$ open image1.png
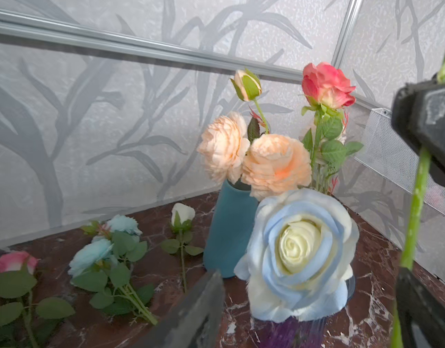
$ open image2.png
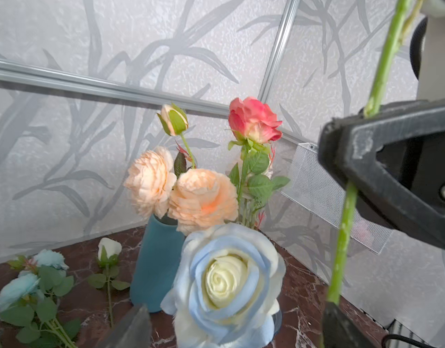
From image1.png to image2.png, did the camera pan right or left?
right
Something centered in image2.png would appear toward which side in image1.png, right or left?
right
